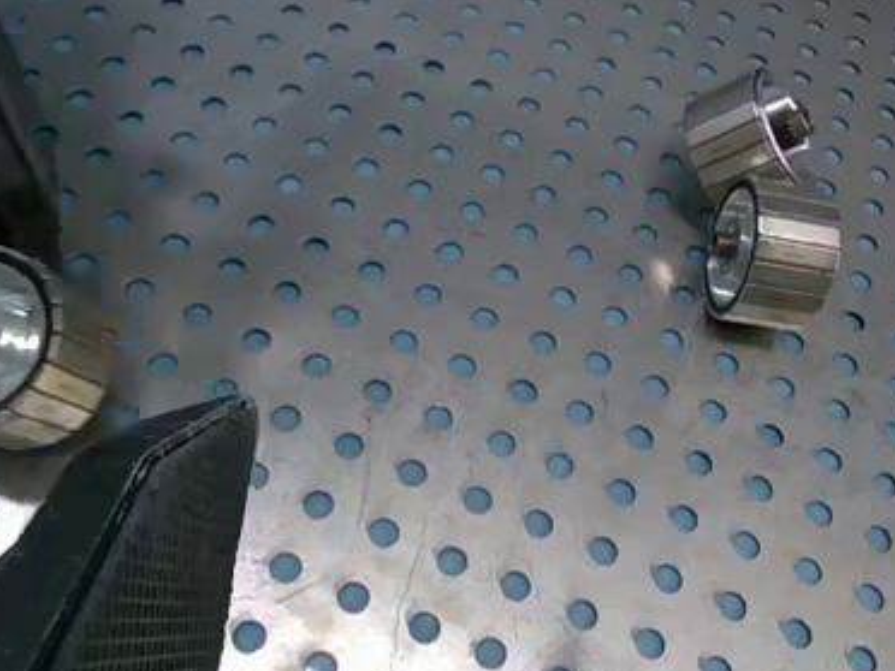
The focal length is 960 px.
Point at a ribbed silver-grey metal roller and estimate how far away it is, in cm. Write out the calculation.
Location: (744, 126)
Edges: (690, 162), (807, 112)
Apparent size = sqrt((807 - 690)**2 + (162 - 112)**2) = 127 px
True size ~ 3.3 cm
Depth = focal length * true size / apparent size = 960 * 3.3 / 127 = 24.9 cm
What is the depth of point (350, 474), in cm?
20.5
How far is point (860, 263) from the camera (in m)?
0.268
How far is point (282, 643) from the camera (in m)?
0.185
